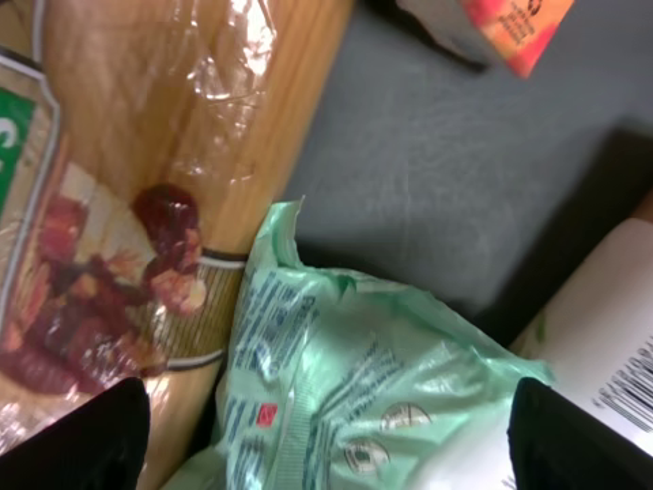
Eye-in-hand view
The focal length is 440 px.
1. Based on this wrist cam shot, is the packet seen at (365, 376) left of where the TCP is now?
no
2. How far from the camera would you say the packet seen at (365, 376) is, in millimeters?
108 millimeters
